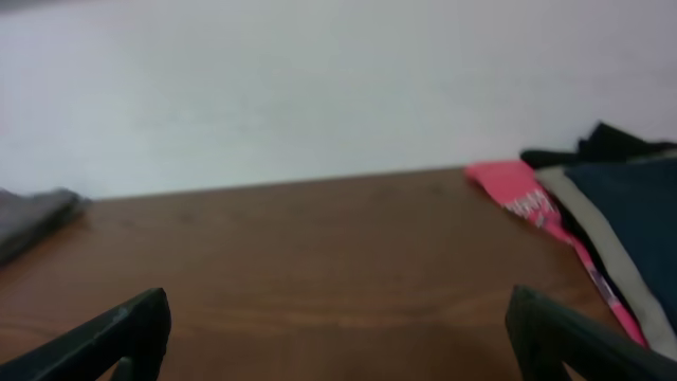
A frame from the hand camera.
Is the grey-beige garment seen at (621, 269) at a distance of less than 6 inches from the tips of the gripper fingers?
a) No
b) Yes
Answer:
a
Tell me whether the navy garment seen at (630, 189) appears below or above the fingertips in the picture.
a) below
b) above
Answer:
b
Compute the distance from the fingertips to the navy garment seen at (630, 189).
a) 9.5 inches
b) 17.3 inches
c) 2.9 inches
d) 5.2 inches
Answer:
b
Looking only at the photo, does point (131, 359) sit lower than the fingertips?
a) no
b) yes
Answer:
b
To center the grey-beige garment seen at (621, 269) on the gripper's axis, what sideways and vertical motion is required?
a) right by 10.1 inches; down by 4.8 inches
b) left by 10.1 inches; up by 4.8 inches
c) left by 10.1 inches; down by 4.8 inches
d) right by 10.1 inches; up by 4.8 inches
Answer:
a
